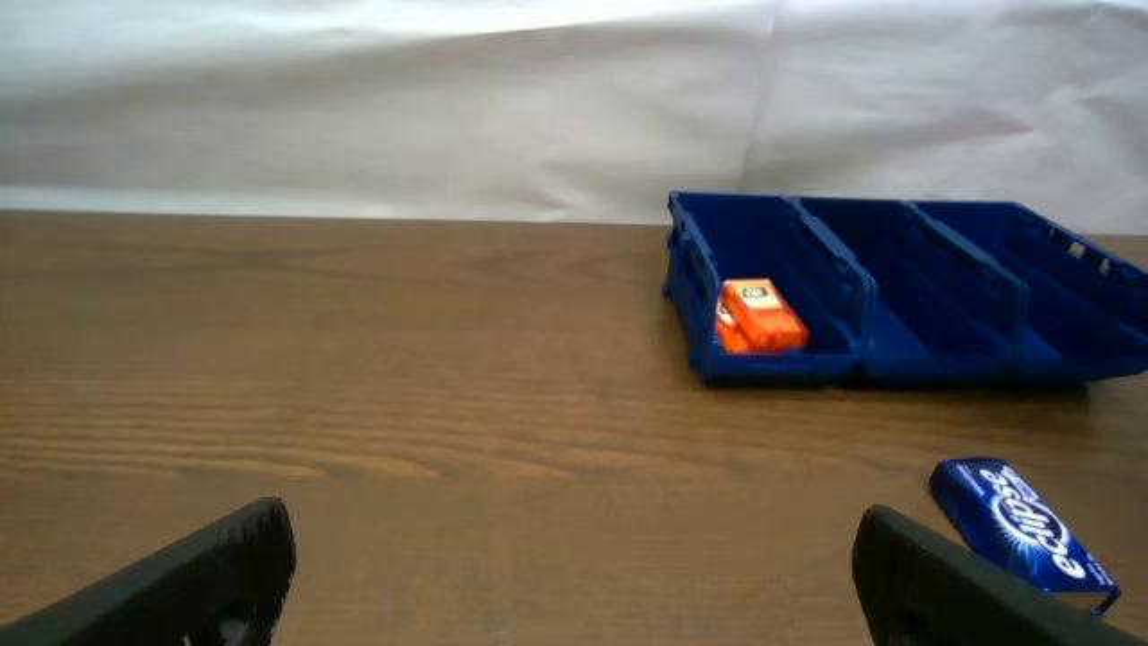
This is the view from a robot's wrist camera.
The orange candy, length end to end? In mm, please.
60

If I drew a straight line from the orange candy at pixel (759, 314) to the tray at pixel (861, 305), how long would it be? In mm, please.
61

